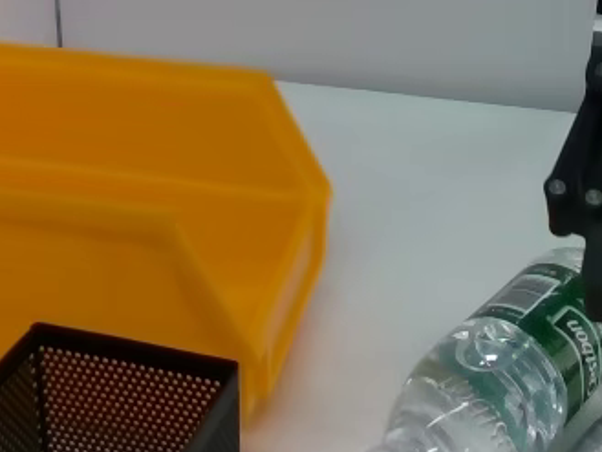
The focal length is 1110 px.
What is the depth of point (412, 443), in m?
0.42
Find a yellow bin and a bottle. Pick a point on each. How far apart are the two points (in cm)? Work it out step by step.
Yellow bin: at (30, 196), depth ≈ 41.9 cm
Bottle: at (485, 405), depth ≈ 43.5 cm
Difference across the image ≈ 19.1 cm
Depth difference = 43.5 - 41.9 = 1.6 cm
Distance = √(difference across the image² + depth difference²) = √(19.1² + 1.6²) = 19.2 cm
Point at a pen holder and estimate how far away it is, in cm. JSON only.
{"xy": [86, 423], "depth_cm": 37.6}
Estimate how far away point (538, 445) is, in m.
0.45
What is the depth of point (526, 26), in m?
0.81
